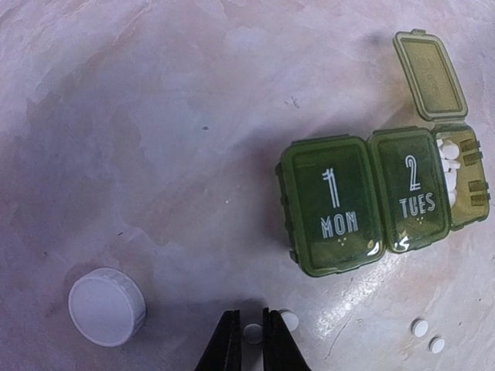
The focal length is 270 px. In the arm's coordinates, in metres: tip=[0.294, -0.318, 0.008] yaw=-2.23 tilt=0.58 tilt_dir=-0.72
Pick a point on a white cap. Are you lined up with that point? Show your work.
White cap: pixel (107, 307)
Where the gripper would land: (251, 319)
Gap right in the picture ≈ -0.052 m
Gap up in the picture ≈ 0.007 m
Picture right, in the arm's axes = (cos(yaw), sin(yaw)) = (cos(-2.23), sin(-2.23)) = (-0.612, -0.790)
Picture up, in the arm's axes = (-sin(yaw), cos(yaw)) = (0.790, -0.612)
Move = gap right × picture right + gap up × picture up = -0.052 × (-0.612, -0.790) + 0.007 × (0.790, -0.612) = (0.037, 0.037) m
Goal = tip + move = (0.294, -0.318) + (0.037, 0.037) = (0.331, -0.281) m
Length of the move = √(0.037² + 0.037²) = 0.052 m
Lined up (within 0.02 m)? 0.052 ≥ 0.02, so no
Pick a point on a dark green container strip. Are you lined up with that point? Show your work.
Dark green container strip: pixel (360, 197)
Where the gripper would land: (251, 319)
Gap right in the picture ≈ 0.032 m
Gap up in the picture ≈ 0.044 m
Picture right, in the arm's axes = (cos(yaw), sin(yaw)) = (cos(-2.23), sin(-2.23)) = (-0.612, -0.790)
Picture up, in the arm's axes = (-sin(yaw), cos(yaw)) = (0.790, -0.612)
Move = gap right × picture right + gap up × picture up = 0.032 × (-0.612, -0.790) + 0.044 × (0.790, -0.612) = (0.015, -0.052) m
Goal = tip + move = (0.294, -0.318) + (0.015, -0.052) = (0.309, -0.370) m
Length of the move = √(0.015² + (-0.052)²) = 0.054 m
Lined up (within 0.02 m)? 0.054 ≥ 0.02, so no
